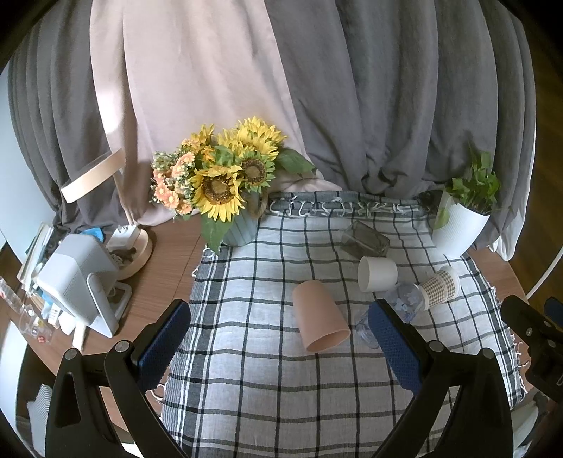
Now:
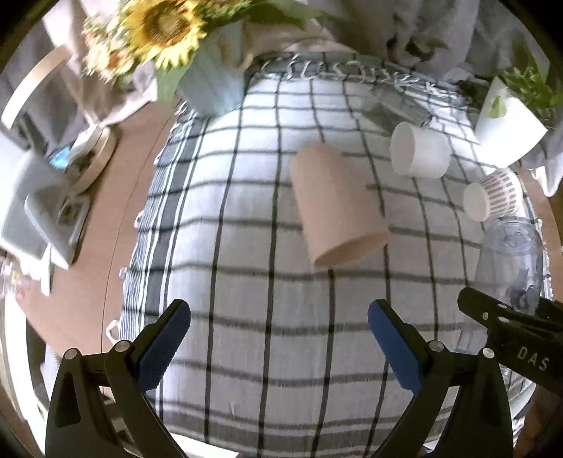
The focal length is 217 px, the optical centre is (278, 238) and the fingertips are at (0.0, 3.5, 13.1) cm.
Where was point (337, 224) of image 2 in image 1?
[320, 327]
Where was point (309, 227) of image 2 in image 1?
[303, 329]
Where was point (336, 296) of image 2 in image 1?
[320, 368]
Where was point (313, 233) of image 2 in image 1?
[305, 332]
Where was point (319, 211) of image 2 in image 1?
[309, 321]
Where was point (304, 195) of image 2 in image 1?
[300, 310]
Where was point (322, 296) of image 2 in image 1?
[312, 368]
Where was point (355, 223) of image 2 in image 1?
[330, 326]
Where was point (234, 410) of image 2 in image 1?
[256, 441]
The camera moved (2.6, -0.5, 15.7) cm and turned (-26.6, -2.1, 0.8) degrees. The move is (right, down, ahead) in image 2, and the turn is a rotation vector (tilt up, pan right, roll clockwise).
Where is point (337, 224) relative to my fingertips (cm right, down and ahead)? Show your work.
Same point in image 1: (320, 327)
Lens distortion: too large to triangulate
Estimated depth: about 16.0 cm
Right of the camera: about 4.5 cm
Down from the camera: about -1.1 cm
Offset = (right, down, depth) - fingertips = (4.5, -1.1, 16.0) - (0.0, 3.5, 13.1) = (4.5, -4.6, 2.9) cm
Between the fingers? no
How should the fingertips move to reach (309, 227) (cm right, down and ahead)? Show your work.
Same point in image 1: (303, 329)
Lens distortion: small
With the camera's turn undone = (303, 329) rotated by (26.6, 2.1, -0.8) degrees = (310, 223)
Shift in y = 223 - 227 = -4 px, too small to triangulate
Estimated depth: about 18.2 cm
Right of the camera = (x - centre x) * depth / focal length = (309 - 278) * 18.2 / 217 = 2.6 cm
Down from the camera = (y - centre y) * depth / focal length = (227 - 238) * 18.2 / 217 = -0.9 cm
Offset = (right, down, depth) - fingertips = (2.6, -0.9, 18.2) - (0.0, 3.5, 13.1) = (2.6, -4.4, 5.1) cm
Between the fingers? no
